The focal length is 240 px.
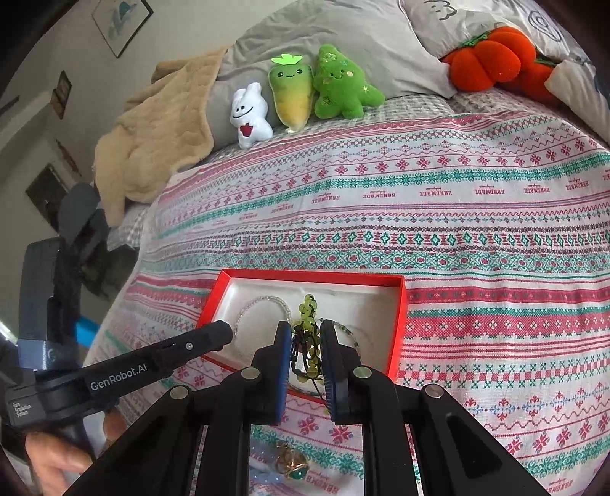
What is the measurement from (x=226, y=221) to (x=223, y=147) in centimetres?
43.0

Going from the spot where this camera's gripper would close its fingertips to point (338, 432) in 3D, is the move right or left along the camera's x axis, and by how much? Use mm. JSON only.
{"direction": "right", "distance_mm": 23}

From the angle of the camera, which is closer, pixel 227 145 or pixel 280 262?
pixel 280 262

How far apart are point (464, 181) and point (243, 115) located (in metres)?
0.53

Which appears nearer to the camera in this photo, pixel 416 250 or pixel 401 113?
pixel 416 250

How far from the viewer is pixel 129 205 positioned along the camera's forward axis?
2.883 feet

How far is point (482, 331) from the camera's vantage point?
0.14 meters

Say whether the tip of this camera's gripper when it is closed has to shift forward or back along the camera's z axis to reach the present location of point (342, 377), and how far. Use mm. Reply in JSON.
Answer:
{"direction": "back", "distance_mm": 53}

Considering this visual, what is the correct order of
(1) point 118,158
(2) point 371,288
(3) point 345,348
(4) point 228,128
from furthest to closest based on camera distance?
1. (1) point 118,158
2. (4) point 228,128
3. (2) point 371,288
4. (3) point 345,348

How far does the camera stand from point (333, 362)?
0.08 metres

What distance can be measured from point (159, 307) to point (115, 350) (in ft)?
0.53

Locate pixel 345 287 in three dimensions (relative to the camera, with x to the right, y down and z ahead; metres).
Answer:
(0.030, 0.014, 0.176)

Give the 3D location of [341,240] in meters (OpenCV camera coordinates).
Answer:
(0.037, -0.030, 0.247)

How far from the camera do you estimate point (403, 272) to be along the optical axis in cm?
19.8

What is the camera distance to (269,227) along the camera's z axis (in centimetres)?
31.1

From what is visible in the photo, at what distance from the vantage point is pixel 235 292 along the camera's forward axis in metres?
0.23

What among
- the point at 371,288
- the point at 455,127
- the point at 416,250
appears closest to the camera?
the point at 371,288

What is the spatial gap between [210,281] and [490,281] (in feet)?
1.04

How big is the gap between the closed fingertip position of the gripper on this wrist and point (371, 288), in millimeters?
63

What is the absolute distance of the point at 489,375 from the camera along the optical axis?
11.9 cm

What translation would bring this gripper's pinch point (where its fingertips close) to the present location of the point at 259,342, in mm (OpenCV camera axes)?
(-41, 26, 60)

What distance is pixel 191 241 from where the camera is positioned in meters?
0.37

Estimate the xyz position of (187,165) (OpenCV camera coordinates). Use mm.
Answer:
(-359, -310, 595)

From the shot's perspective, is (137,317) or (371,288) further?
(137,317)

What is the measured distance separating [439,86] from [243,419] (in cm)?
72.5

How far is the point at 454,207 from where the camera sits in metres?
0.22

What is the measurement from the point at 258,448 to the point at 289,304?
136 millimetres
